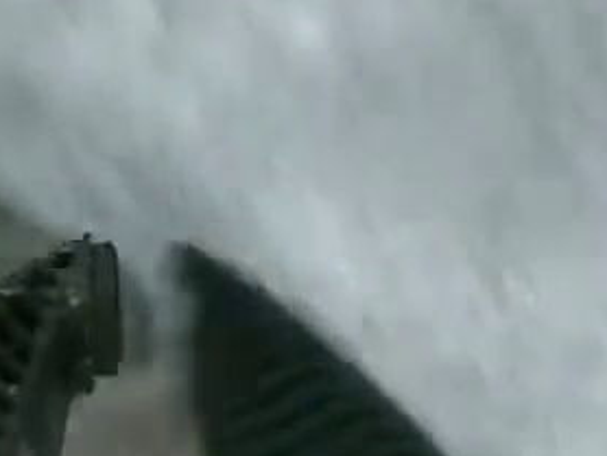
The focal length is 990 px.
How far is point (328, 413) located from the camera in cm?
10.2

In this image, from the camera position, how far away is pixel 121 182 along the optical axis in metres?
0.173

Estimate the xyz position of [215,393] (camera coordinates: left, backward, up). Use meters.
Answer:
(0.010, -0.108, -0.018)

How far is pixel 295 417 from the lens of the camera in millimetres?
102

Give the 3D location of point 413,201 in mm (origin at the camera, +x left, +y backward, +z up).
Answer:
(-19, -177, 5)

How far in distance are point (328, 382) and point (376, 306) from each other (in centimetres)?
8.0

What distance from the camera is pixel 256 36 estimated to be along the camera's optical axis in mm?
162

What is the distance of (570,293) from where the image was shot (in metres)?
0.187

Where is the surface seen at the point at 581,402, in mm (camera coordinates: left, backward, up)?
(-51, -197, -32)

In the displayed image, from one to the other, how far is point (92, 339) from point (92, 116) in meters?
0.054

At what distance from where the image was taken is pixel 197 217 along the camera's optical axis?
0.176 m

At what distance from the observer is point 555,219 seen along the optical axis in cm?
18.0

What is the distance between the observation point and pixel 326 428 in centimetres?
10.0

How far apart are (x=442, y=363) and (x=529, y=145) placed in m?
0.045

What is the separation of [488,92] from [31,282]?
85 mm

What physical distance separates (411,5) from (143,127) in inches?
1.94

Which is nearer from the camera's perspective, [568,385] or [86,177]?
[86,177]

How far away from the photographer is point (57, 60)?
0.162 metres

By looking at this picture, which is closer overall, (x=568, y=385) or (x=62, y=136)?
(x=62, y=136)

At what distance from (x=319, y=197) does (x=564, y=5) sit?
0.166 ft
